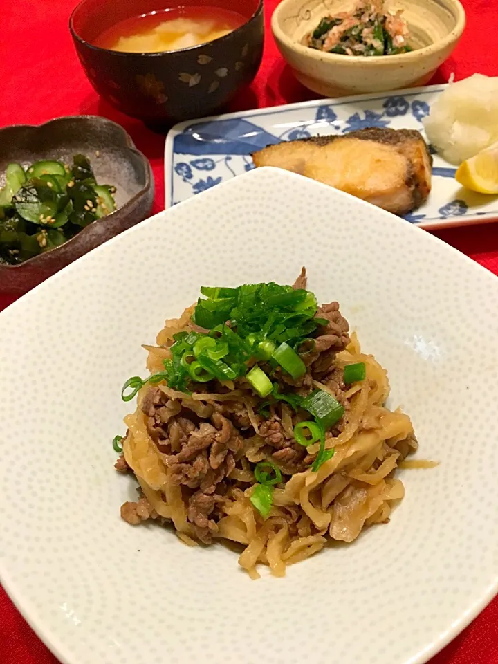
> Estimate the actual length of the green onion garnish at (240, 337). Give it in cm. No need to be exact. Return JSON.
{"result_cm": 8}
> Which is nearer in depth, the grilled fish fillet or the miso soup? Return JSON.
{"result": "grilled fish fillet"}
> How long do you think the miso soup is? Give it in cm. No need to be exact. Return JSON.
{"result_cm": 10}
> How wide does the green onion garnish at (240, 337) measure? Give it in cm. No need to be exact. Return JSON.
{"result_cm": 6}
